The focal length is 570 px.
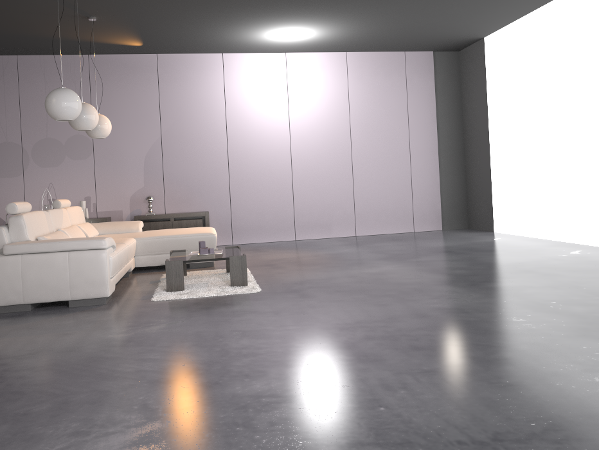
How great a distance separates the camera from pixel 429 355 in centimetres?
285

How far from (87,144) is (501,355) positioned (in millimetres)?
7306

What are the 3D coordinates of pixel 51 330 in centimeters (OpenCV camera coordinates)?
(-164, 69, 383)

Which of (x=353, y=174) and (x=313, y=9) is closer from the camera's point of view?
(x=313, y=9)

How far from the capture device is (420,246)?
7396 mm

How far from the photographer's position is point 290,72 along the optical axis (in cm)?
896

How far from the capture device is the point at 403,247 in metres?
7.43

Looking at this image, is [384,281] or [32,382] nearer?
[32,382]

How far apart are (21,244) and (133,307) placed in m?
1.01

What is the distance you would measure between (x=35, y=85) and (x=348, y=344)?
23.6 ft

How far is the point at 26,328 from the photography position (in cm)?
395

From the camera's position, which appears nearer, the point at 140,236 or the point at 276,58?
the point at 140,236

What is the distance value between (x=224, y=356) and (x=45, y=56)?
7.05 meters

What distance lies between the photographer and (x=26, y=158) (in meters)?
8.38

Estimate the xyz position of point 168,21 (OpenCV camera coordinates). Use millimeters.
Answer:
(-1633, -2533, 6975)

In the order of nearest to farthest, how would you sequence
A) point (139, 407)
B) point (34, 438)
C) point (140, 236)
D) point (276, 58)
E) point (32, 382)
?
point (34, 438), point (139, 407), point (32, 382), point (140, 236), point (276, 58)

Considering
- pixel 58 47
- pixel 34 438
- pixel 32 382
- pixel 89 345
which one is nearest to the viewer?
pixel 34 438

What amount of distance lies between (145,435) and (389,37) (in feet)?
24.2

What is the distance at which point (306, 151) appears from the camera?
29.8 ft

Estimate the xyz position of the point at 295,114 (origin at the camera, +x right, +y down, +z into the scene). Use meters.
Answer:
(-0.06, -1.77, 9.02)

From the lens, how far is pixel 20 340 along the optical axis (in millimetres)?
3622

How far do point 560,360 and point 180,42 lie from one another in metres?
6.85

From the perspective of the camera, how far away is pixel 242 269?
16.6ft
